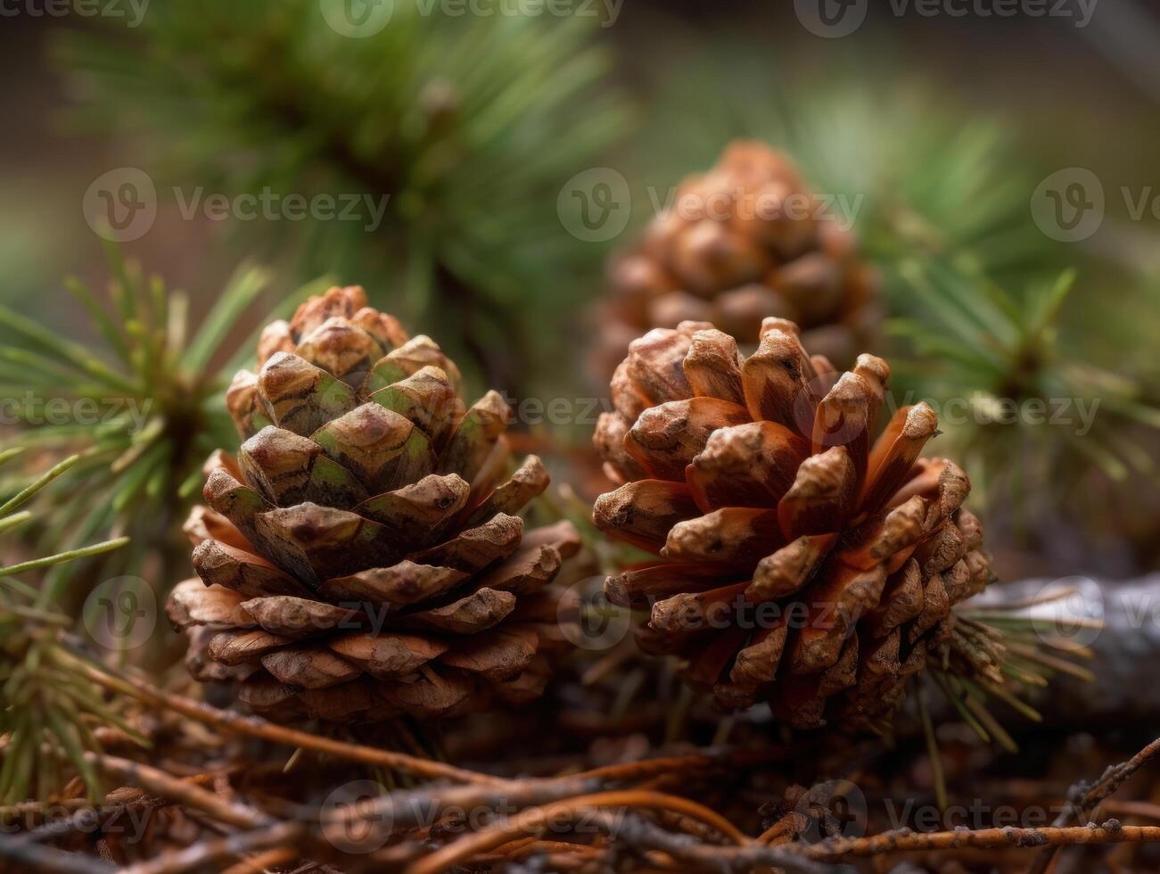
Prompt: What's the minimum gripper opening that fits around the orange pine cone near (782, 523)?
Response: approximately 6 cm

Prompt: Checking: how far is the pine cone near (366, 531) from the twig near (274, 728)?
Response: approximately 3 cm

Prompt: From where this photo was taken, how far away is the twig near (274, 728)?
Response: approximately 18 cm

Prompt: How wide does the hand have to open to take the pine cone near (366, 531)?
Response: approximately 6 cm

